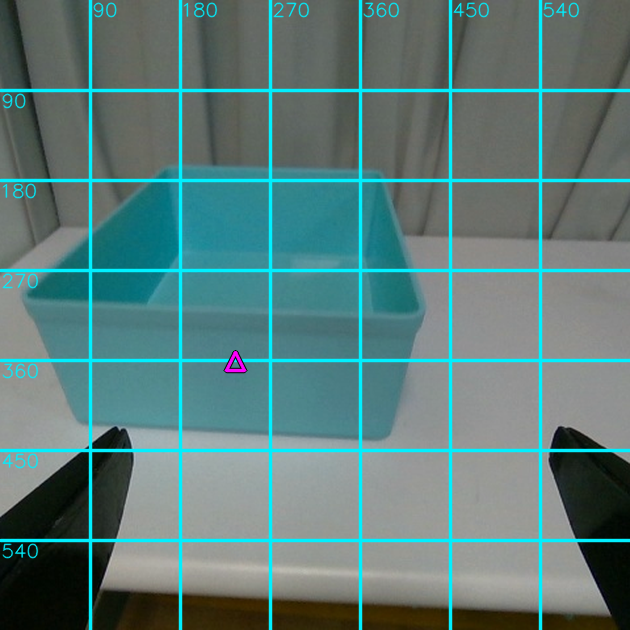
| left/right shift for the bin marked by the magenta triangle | left: 4 cm |
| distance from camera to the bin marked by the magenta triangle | 34 cm |
